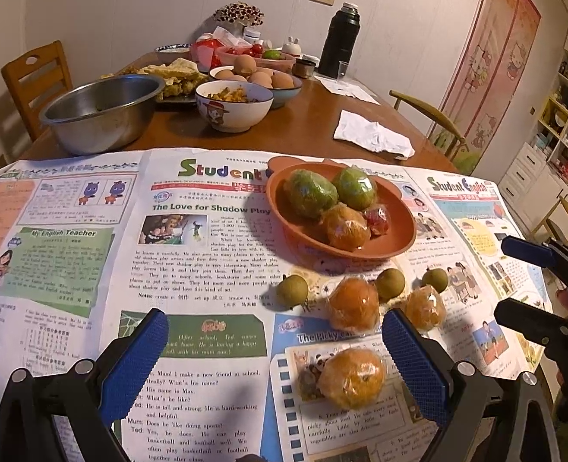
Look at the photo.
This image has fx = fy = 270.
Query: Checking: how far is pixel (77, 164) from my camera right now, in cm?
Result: roughly 24.9 cm
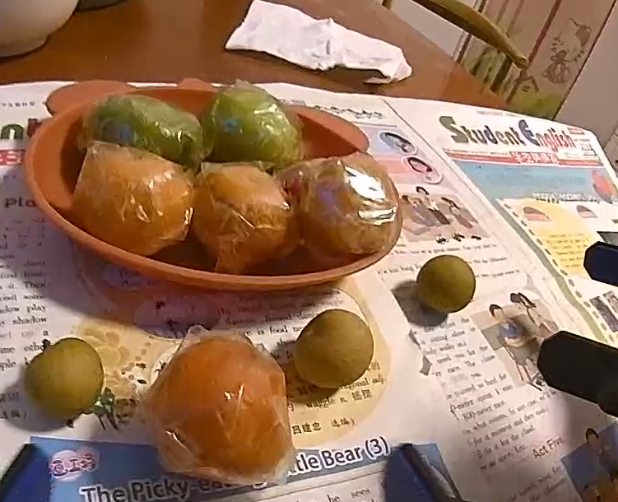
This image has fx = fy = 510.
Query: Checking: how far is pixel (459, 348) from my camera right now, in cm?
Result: roughly 20.8 cm
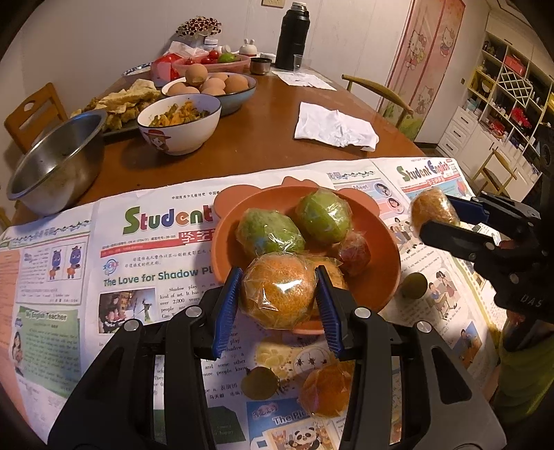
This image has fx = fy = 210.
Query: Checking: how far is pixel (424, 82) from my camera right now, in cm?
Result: roughly 130.2 cm
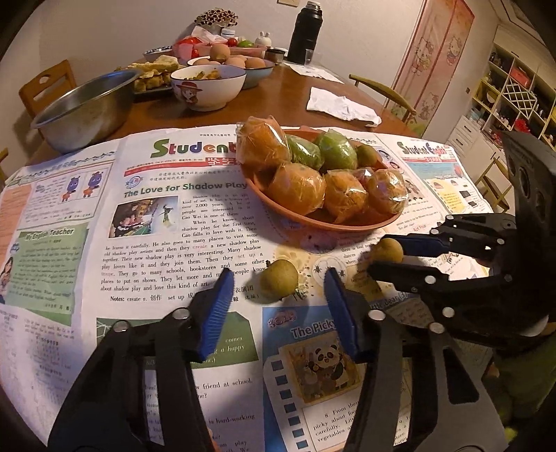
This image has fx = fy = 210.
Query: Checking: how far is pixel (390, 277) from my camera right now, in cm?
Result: roughly 13.2 cm
